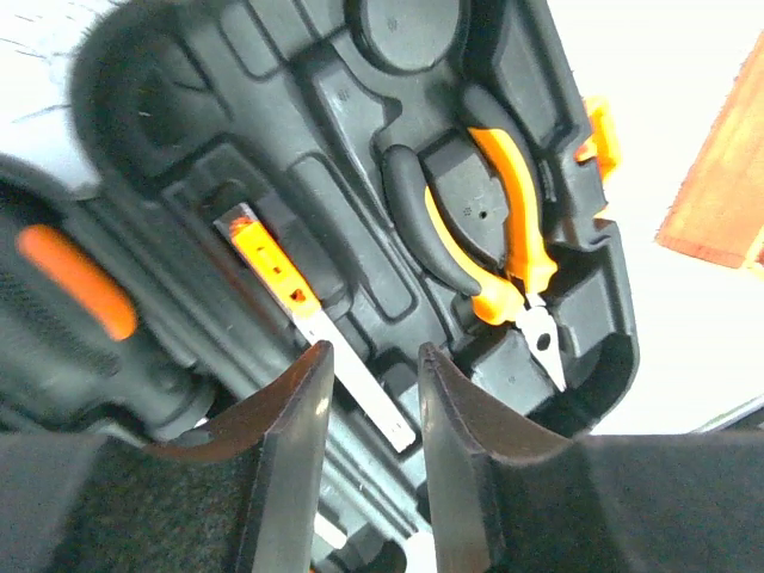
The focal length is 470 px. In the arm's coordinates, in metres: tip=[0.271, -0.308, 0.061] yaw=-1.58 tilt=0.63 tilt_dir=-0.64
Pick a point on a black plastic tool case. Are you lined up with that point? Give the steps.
Black plastic tool case: pixel (213, 104)
Going straight down, the gripper lands at: (340, 313)
Gap right in the picture ≈ -0.036 m
Gap up in the picture ≈ 0.074 m
Picture right, in the arm's axes = (cos(yaw), sin(yaw)) = (cos(-1.58), sin(-1.58)) = (-0.009, -1.000)
Picture up, in the arm's axes = (-sin(yaw), cos(yaw)) = (1.000, -0.009)
Move = gap right × picture right + gap up × picture up = -0.036 × (-0.009, -1.000) + 0.074 × (1.000, -0.009) = (0.074, 0.035) m
New position = tip + move = (0.271, -0.308) + (0.074, 0.035) = (0.345, -0.273) m
Length of the move = √(0.074² + 0.035²) = 0.082 m
Lined up (within 0.02 m)? 0.082 ≥ 0.02, so no
